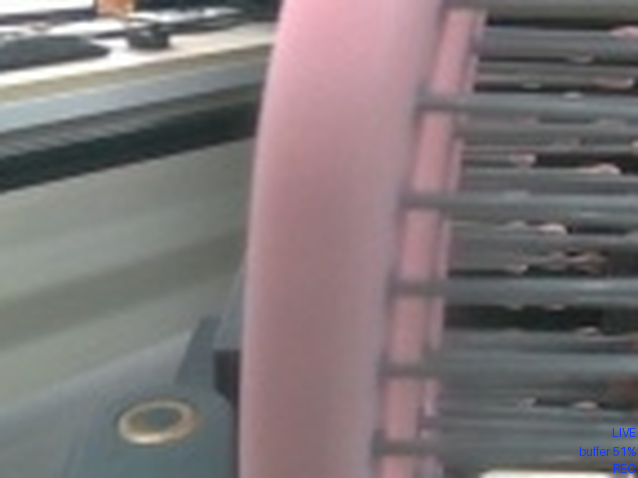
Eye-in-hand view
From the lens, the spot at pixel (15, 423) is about sixty-one inches away.
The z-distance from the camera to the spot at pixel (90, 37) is sixty-seven inches.
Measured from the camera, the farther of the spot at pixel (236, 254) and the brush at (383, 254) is the spot at pixel (236, 254).
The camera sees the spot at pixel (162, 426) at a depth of three inches.
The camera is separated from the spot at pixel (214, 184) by sixty-six inches.
